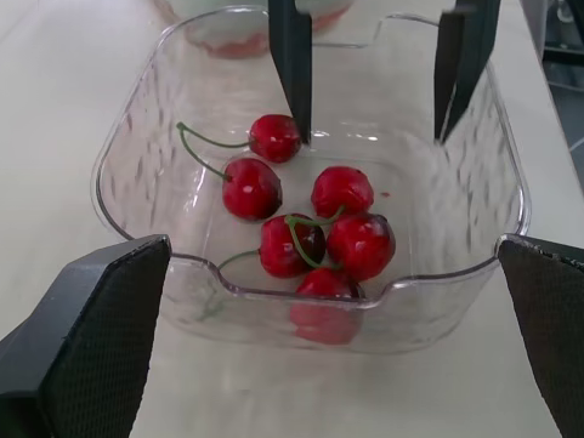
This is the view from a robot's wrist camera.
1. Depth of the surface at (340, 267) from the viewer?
20.9 centimeters
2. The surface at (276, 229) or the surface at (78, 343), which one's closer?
the surface at (78, 343)
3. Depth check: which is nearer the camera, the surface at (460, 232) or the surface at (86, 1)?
the surface at (460, 232)
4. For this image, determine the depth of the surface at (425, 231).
23.7 centimeters
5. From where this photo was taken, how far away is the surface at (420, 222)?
24.0 centimeters
